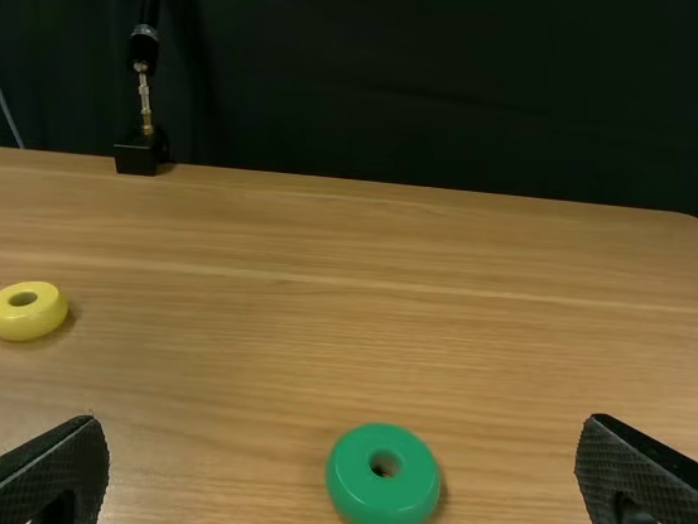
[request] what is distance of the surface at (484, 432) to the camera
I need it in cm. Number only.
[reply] 29.5
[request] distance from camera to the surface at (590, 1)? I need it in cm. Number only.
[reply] 58.1
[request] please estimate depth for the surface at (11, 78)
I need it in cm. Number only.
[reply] 64.7
